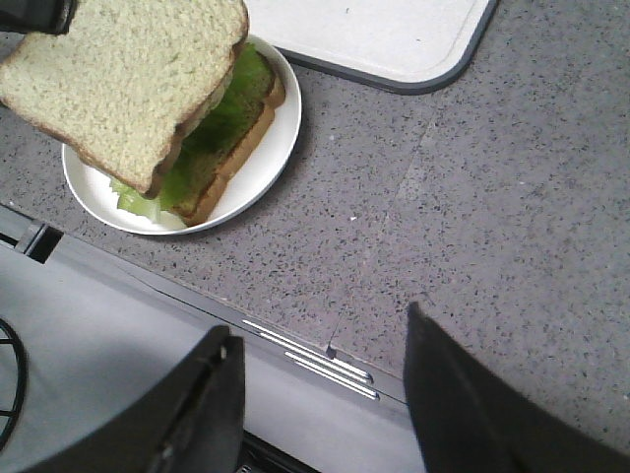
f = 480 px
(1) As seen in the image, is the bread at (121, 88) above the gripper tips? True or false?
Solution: True.
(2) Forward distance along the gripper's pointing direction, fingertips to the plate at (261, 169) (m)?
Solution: I'd say 0.244 m.
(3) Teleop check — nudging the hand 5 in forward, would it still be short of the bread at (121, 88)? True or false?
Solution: True.
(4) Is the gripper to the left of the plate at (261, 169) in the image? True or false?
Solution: False.
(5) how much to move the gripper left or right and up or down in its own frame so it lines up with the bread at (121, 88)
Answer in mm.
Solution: Move 117 mm to the left and 45 mm up.
